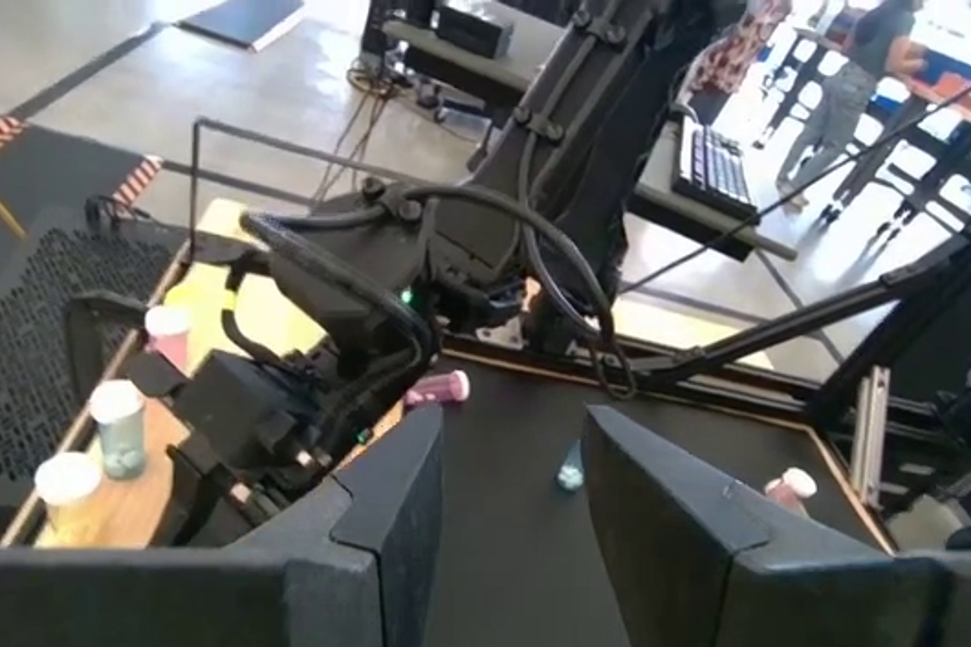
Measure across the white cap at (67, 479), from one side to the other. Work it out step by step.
Real span ≈ 2.5 cm
Edge pixels: (67, 453), (67, 503)
Apparent span = 503 − 453 = 50 px
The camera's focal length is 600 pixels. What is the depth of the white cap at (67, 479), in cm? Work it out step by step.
Distance = focal length × real span / apparent span = 600 × 2.5 / 50 = 30.0 cm
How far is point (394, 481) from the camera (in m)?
0.074
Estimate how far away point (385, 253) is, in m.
0.265
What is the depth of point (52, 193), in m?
1.914
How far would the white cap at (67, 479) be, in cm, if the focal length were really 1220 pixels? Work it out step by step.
Distance = focal length × real span / apparent span = 1220 × 2.5 / 50 = 61.0 cm
